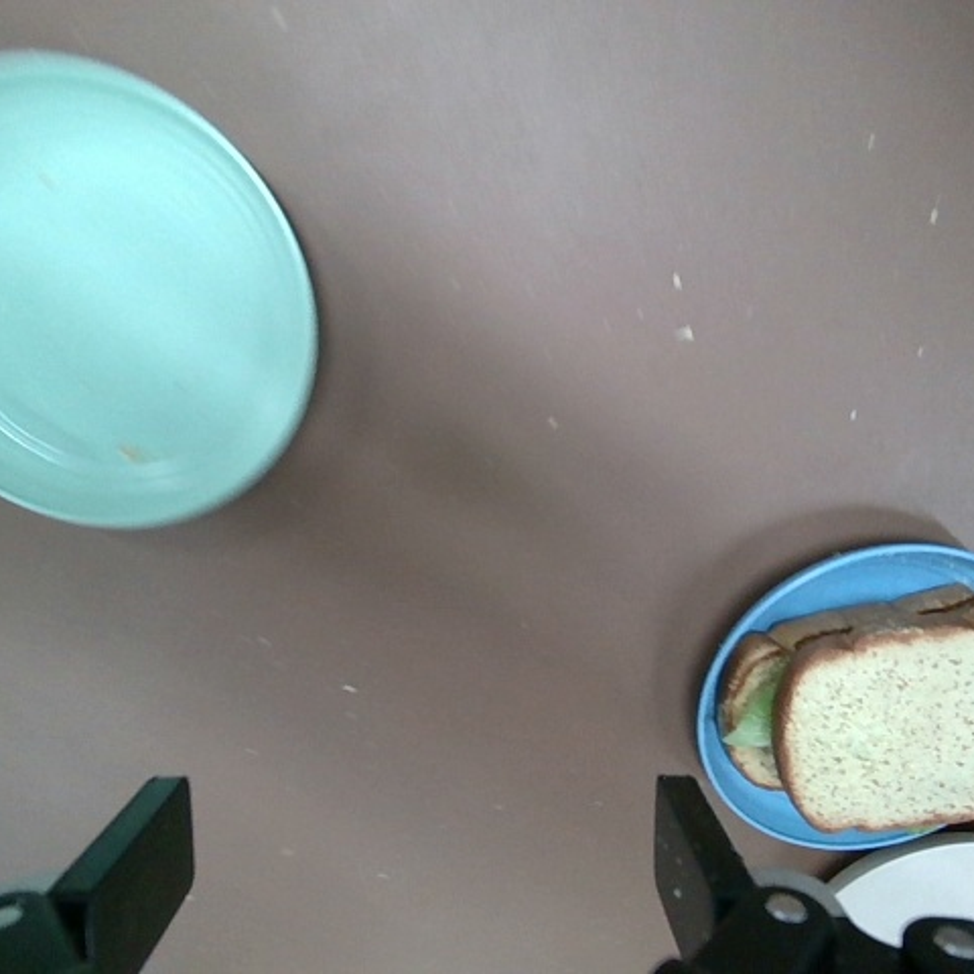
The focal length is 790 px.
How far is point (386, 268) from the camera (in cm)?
35.9
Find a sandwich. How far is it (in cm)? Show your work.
Position in the image: (908, 711)
Edge pixels: (889, 603), (894, 828)
Size in the image = √((894 - 889)² + (828 - 603)²) = 225 px
Physical size ≈ 11.2 cm
Depth = focal length · physical size / size in the image = 790 · 11.2 / 225 = 39.3 cm
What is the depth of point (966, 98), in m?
0.337
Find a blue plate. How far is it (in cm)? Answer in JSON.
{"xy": [74, 285], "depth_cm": 35.4}
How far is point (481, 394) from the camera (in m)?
0.382
